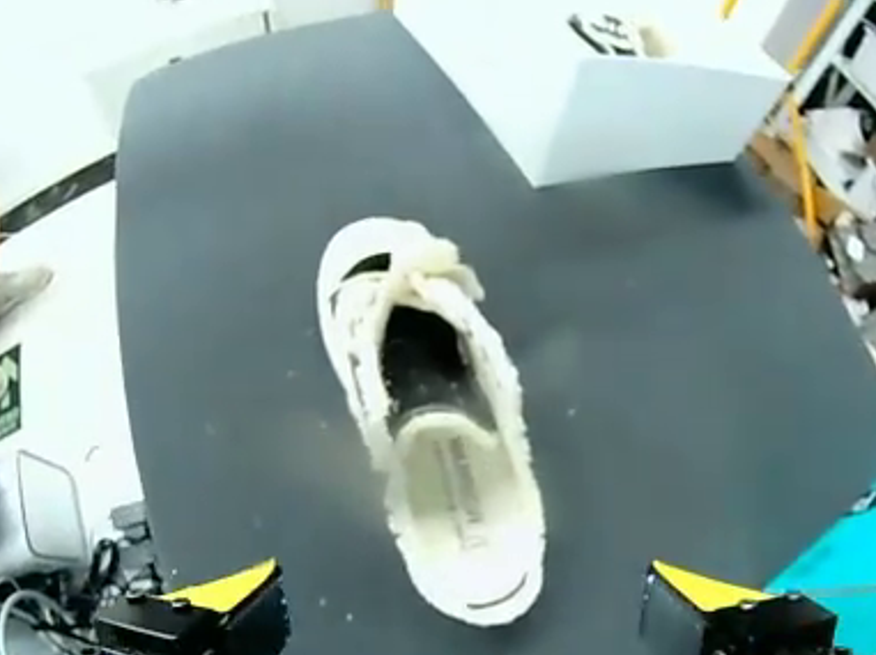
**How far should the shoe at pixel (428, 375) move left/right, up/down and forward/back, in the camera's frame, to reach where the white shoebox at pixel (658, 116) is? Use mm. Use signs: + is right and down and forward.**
188, -237, 99

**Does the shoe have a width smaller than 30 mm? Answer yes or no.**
no

